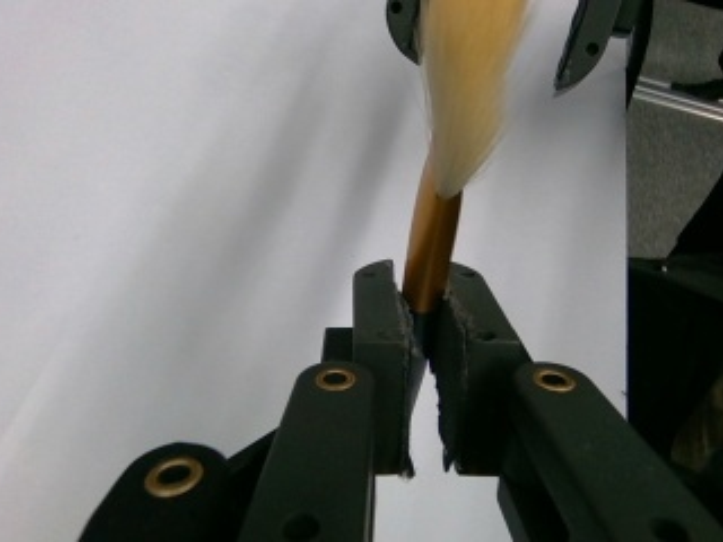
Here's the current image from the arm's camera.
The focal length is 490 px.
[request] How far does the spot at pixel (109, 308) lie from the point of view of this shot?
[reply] ~24.7 cm
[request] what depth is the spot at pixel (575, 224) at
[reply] ~29.0 cm
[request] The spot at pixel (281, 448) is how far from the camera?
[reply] ~5.9 cm
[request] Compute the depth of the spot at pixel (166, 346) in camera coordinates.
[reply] ~24.0 cm
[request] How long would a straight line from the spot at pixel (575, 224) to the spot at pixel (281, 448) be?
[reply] ~27.3 cm
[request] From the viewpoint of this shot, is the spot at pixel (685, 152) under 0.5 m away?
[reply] no
